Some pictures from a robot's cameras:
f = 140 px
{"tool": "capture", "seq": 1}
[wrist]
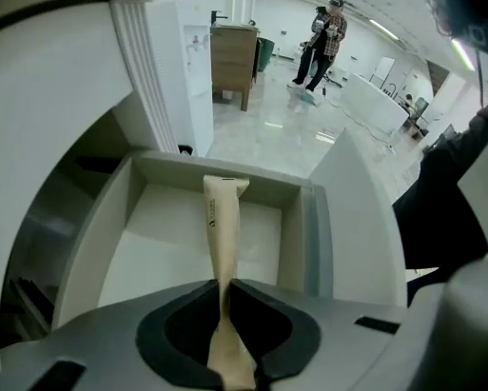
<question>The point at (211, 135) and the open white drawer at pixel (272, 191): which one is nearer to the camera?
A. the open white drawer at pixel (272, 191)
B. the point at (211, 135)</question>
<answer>A</answer>
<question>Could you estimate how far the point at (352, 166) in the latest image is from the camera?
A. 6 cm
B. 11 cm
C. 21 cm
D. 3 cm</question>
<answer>B</answer>
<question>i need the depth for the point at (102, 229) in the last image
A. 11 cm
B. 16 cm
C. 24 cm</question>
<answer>A</answer>
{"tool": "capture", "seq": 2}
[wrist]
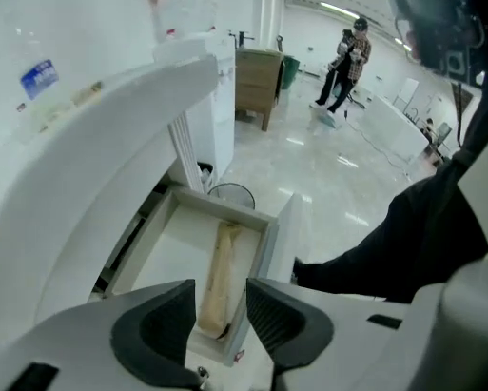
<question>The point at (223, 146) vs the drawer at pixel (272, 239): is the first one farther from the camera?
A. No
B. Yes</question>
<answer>B</answer>
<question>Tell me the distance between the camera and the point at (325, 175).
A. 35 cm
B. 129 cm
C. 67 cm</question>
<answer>B</answer>
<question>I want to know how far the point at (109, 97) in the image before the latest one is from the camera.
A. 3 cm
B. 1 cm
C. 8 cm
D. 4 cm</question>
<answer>C</answer>
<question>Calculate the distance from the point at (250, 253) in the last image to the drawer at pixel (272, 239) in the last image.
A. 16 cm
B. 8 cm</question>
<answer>B</answer>
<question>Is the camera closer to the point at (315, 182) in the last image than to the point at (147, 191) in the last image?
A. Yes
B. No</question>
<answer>B</answer>
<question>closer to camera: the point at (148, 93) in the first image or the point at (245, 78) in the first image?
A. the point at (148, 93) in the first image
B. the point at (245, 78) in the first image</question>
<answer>A</answer>
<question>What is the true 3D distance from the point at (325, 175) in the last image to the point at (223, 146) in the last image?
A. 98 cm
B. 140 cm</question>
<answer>A</answer>
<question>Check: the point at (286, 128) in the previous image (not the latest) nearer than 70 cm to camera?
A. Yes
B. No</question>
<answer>B</answer>
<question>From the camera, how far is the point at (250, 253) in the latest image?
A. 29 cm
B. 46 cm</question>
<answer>A</answer>
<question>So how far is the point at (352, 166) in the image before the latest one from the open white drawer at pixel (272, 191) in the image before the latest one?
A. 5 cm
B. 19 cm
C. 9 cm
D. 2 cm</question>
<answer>C</answer>
